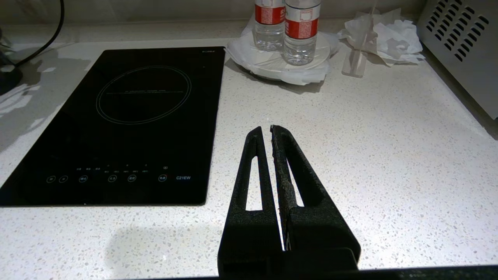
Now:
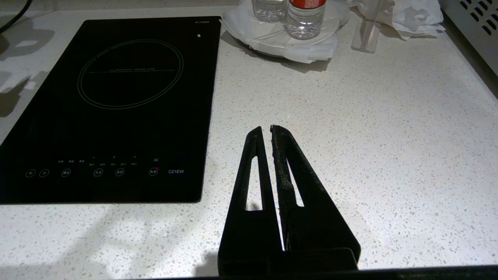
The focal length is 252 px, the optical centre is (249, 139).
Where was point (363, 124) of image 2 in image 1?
[353, 138]
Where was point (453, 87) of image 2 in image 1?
[434, 106]
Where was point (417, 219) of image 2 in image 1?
[404, 220]
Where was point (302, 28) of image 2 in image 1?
[297, 55]
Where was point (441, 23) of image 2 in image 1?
[421, 52]
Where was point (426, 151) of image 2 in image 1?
[411, 160]
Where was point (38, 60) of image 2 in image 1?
[62, 83]
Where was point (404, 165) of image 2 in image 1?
[391, 173]
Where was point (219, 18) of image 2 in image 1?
[224, 47]
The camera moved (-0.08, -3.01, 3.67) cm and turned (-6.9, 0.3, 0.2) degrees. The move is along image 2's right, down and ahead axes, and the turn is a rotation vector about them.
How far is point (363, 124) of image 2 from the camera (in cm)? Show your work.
Same point in image 1: (353, 138)
Lens distortion: small
Without the rotation = (353, 138) rotated by (6.9, -0.3, -0.2) degrees = (352, 107)
Parallax in y = 107 - 124 = -17 px
Pixels from centre = 107 - 139 = -32 px
Depth = (focal length * move down - pixels from centre * move ahead) / parallax = (252 * (-3.01) - (-32) * 3.67) / (-17) = (-758.52 - (-117.44)) / (-17) = -641.08 / (-17) = 37.7 cm
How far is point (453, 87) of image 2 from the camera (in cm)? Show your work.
Same point in image 1: (434, 106)
Lens distortion: small
Without the rotation = (434, 106) rotated by (6.9, -0.3, -0.2) degrees = (436, 74)
Parallax in x = 436 - 453 = -17 px
Pixels from centre = 436 - 249 = 187 px
Depth = (focal length * move right - pixels from centre * move ahead) / parallax = (252 * (-0.08) - 187 * 3.67) / (-17) = (-20.16 - 686.29) / (-17) = -706.45 / (-17) = 41.6 cm
